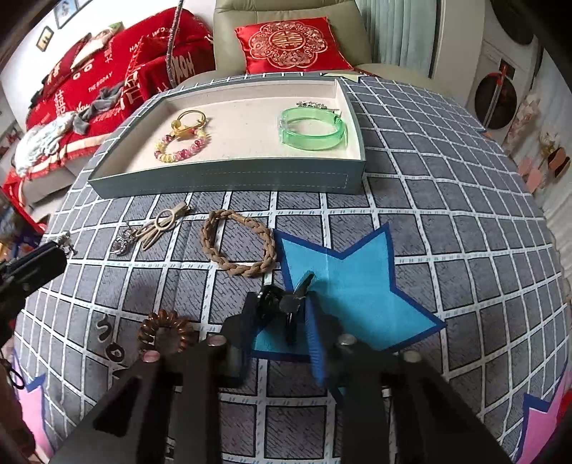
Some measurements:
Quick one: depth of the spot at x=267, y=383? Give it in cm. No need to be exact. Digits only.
11
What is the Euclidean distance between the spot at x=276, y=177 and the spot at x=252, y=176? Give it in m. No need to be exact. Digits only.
0.02
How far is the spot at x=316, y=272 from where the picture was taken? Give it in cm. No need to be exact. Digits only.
14
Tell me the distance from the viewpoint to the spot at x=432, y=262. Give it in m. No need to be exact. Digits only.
0.13
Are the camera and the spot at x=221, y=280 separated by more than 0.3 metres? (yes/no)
no
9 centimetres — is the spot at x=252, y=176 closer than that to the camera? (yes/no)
no
